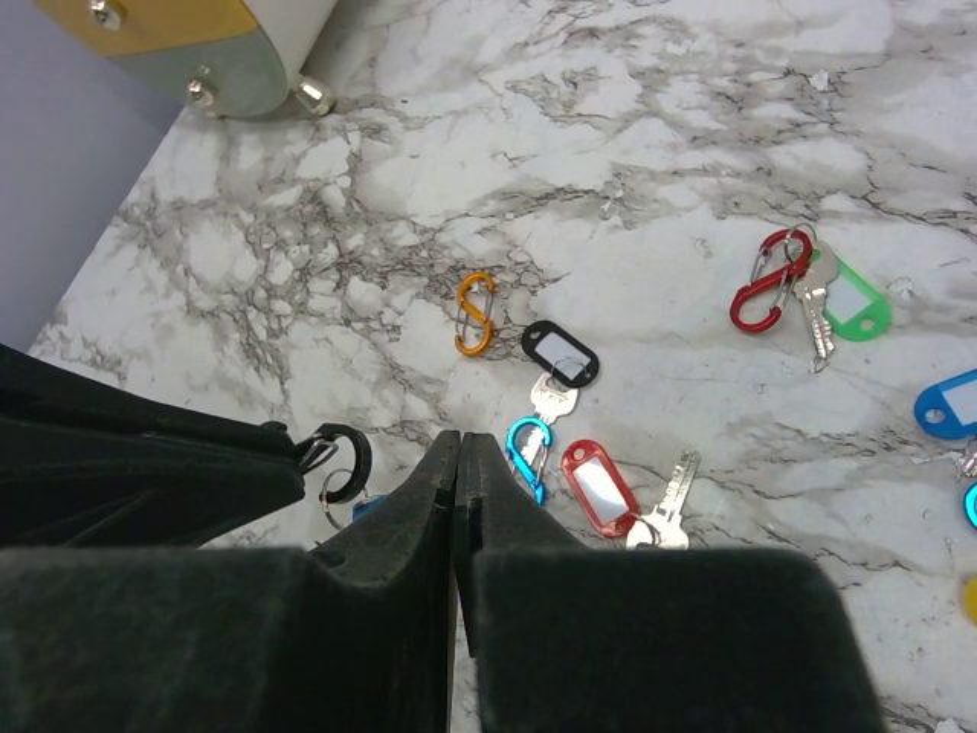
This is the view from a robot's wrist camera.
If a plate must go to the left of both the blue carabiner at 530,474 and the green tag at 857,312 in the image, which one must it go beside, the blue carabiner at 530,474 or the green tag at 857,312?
the blue carabiner
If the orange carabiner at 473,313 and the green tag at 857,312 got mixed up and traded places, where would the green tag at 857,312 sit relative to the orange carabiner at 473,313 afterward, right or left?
left
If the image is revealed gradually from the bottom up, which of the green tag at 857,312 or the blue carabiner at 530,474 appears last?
the green tag
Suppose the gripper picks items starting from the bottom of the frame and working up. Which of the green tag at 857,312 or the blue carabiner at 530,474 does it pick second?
the green tag
